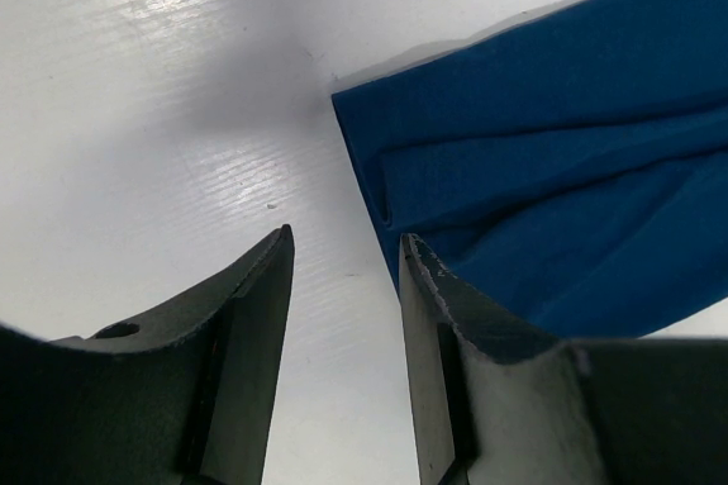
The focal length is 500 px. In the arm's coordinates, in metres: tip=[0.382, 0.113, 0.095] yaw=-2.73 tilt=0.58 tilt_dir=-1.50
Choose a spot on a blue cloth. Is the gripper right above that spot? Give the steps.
Blue cloth: at (579, 158)
Going straight down, the gripper lands at: (314, 162)
Error right in the image ≈ 0.132 m
Error up in the image ≈ -0.004 m
Image right, in the arm's axes = (cos(yaw), sin(yaw)) = (cos(-2.73), sin(-2.73)) = (-0.916, -0.400)
Image up, in the arm's axes = (-sin(yaw), cos(yaw)) = (0.400, -0.916)
Move = error right × image right + error up × image up = 0.132 × (-0.916, -0.400) + (-0.004) × (0.400, -0.916) = (-0.123, -0.049) m
Target = tip + move = (0.382, 0.113) + (-0.123, -0.049) = (0.259, 0.064) m
Distance to move = √((-0.123)² + (-0.049)²) = 0.132 m
Lined up (within 0.02 m)? 0.132 ≥ 0.02, so no
